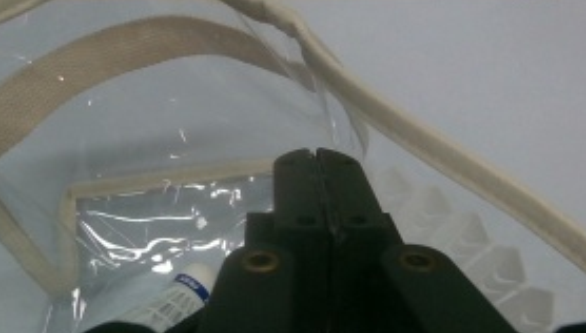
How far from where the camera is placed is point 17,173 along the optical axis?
28.2 cm

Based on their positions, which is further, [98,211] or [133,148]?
[133,148]

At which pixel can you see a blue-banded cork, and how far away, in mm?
(184, 291), 258 mm

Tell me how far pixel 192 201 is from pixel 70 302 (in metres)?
0.095

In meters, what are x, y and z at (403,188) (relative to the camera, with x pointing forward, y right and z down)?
(0.350, 0.083, 0.017)

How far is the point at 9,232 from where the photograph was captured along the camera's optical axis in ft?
0.676

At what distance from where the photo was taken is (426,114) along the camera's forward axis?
0.378m

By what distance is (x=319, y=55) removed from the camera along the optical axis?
14.3 cm

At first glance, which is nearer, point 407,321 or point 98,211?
point 407,321

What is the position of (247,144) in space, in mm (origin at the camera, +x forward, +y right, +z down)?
(329, -33, -16)

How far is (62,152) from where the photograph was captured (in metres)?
0.294

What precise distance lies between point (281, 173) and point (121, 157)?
8.93 inches

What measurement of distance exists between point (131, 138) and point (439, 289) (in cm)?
27.9

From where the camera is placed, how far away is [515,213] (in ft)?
0.459

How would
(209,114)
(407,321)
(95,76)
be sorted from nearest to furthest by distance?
1. (407,321)
2. (95,76)
3. (209,114)

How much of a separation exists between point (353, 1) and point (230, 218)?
221 millimetres

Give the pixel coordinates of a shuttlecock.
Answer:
(464, 249)

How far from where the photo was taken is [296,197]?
9.3cm

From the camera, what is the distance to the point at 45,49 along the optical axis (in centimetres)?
31.8
